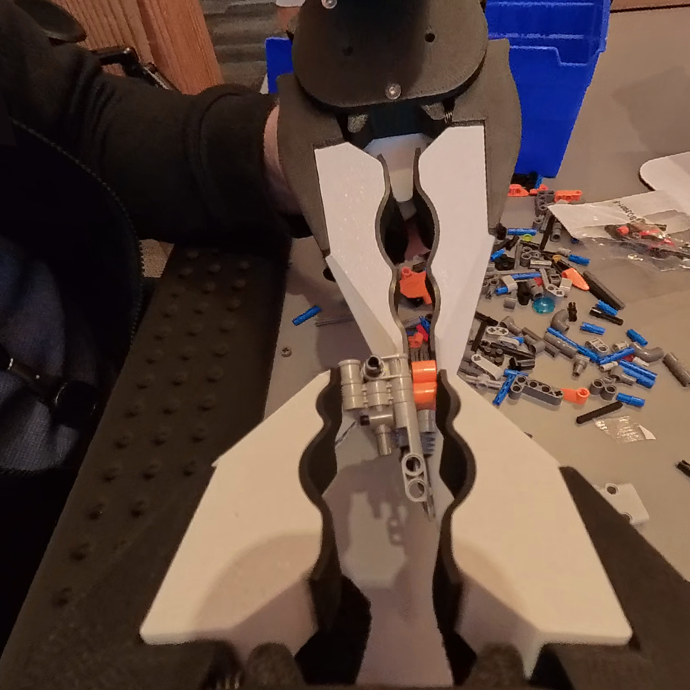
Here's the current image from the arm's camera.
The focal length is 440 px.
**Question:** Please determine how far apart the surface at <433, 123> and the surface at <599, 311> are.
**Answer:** 8.1 inches.

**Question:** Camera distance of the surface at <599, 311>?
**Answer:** 12.1 inches.

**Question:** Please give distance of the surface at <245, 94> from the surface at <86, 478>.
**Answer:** 10.7 inches.

